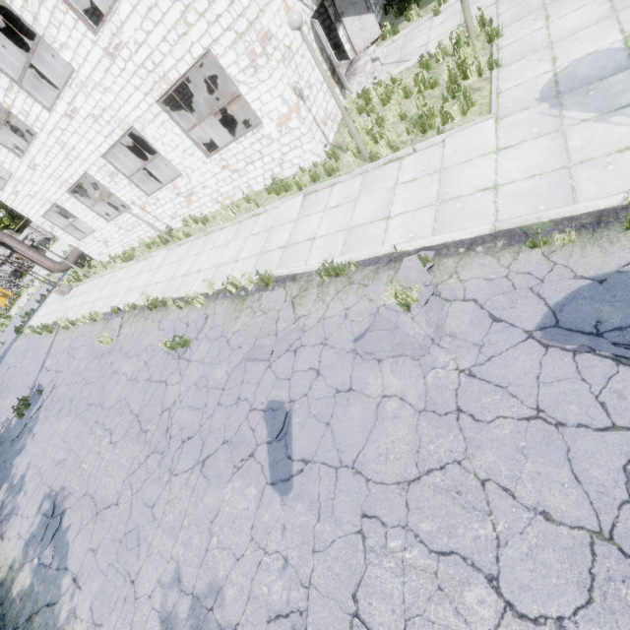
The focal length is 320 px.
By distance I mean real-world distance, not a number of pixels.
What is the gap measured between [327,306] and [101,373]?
933cm

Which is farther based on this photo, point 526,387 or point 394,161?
point 394,161

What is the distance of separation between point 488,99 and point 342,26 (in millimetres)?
8291

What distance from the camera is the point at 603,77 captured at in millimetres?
5430

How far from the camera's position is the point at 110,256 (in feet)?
61.1

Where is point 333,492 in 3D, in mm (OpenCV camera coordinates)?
(247, 2410, 4273)

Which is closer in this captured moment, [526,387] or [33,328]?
[526,387]

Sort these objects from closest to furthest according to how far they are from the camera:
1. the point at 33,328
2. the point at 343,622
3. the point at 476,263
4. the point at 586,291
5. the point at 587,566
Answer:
the point at 587,566
the point at 343,622
the point at 586,291
the point at 476,263
the point at 33,328

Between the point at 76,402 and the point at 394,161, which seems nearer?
the point at 394,161

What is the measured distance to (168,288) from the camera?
38.5ft

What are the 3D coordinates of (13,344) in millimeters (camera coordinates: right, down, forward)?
(-22883, 2202, 23891)

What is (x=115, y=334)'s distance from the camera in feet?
40.4

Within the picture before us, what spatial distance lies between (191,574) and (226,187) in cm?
1167

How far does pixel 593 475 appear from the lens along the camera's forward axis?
297 centimetres

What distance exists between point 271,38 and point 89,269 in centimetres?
2111

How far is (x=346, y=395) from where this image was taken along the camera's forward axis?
4.96m

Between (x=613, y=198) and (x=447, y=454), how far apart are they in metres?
3.94

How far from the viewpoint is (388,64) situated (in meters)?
11.2

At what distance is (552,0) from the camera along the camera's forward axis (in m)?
7.54

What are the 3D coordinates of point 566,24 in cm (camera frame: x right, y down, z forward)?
(541, -625, 677)

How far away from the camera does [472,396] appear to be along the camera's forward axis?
3936 millimetres

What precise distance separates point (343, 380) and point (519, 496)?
8.70 ft

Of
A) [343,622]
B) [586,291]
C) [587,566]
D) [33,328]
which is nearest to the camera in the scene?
[587,566]
